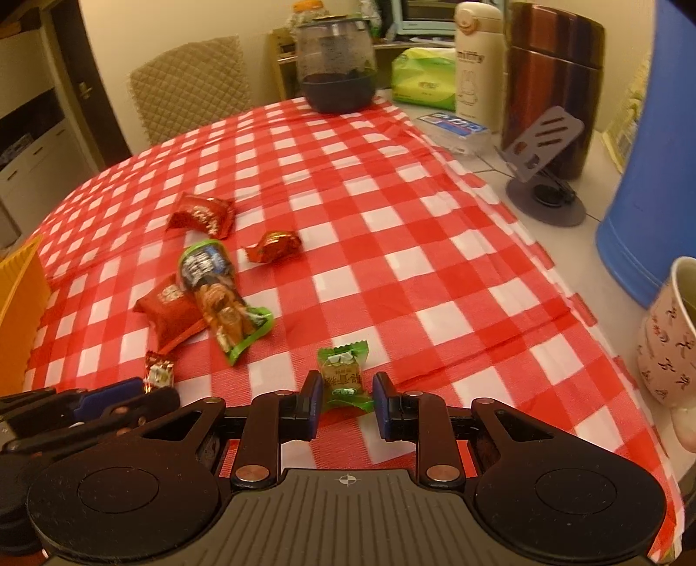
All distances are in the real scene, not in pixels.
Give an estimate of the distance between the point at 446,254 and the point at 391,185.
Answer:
102 millimetres
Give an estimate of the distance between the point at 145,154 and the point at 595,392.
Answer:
736 millimetres
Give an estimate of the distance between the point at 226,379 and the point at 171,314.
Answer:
62 millimetres
